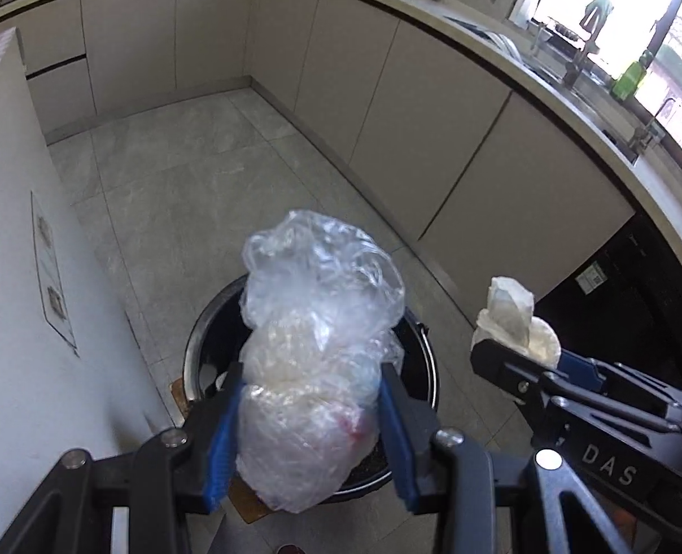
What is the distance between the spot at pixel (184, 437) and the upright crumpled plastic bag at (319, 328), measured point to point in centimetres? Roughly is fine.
Approximately 5 cm

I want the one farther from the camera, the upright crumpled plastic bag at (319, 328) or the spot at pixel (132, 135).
The spot at pixel (132, 135)

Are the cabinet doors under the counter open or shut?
The cabinet doors under the counter are shut.

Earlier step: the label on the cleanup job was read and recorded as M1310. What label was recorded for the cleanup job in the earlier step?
The recorded label was M1310.

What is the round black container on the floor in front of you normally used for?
Holding trash

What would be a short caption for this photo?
Robot grippers tidying up kitchen trash

